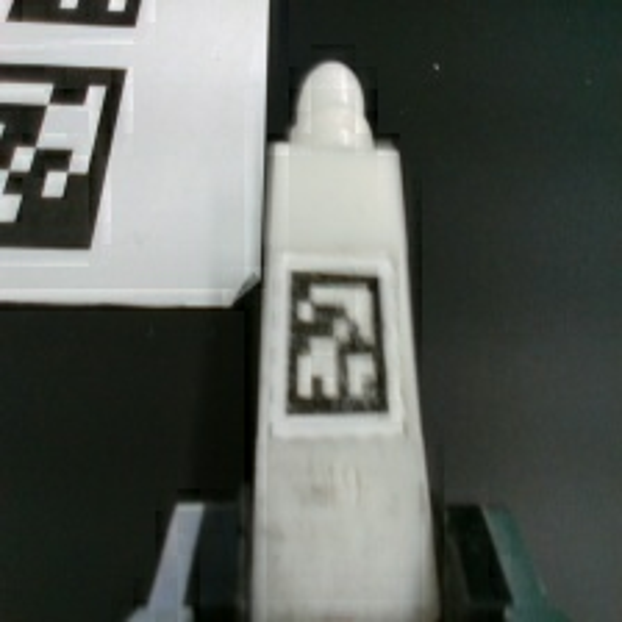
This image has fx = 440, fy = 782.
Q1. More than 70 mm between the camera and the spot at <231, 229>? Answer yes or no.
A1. yes

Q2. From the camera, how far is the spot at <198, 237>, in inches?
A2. approx. 5.4 in

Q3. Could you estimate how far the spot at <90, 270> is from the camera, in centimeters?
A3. approx. 13.0 cm

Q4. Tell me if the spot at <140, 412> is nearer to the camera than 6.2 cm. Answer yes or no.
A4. no

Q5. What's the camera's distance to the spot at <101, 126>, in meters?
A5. approx. 0.151 m

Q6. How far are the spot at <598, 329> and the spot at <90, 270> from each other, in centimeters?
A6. approx. 15.2 cm

